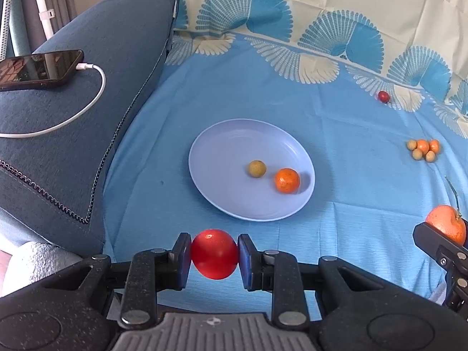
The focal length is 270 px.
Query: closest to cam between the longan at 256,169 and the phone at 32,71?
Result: The phone
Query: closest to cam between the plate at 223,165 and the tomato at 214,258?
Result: The tomato
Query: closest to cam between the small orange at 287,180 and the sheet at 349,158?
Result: The small orange
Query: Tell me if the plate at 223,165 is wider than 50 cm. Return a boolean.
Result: False
